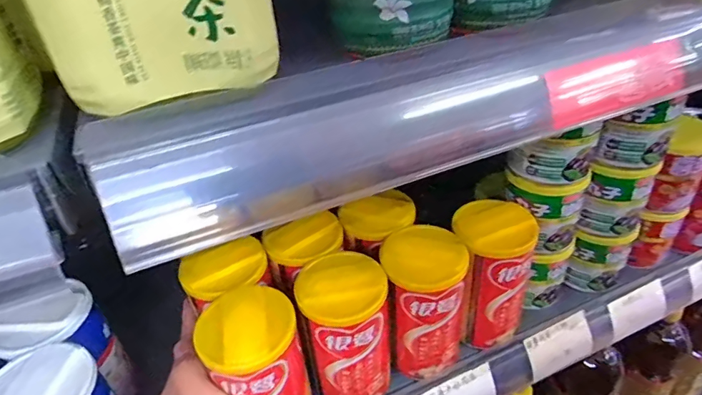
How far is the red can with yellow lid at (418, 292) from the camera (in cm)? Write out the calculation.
Edge pixels: (413, 225), (437, 375)
Actual size ≈ 12.5 cm
Apparent size = √((437 - 413)² + (375 - 225)²) = 152 px
Focal length ≈ 450 px
Depth = focal length · actual size / apparent size = 450 · 12.5 / 152 = 37.0 cm
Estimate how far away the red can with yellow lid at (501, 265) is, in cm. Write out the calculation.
Edge pixels: (485, 199), (501, 343)
Actual size ≈ 12.4 cm
Apparent size = √((501 - 485)² + (343 - 199)²) = 145 px
Depth = focal length · actual size / apparent size = 450 · 12.4 / 145 = 38.5 cm
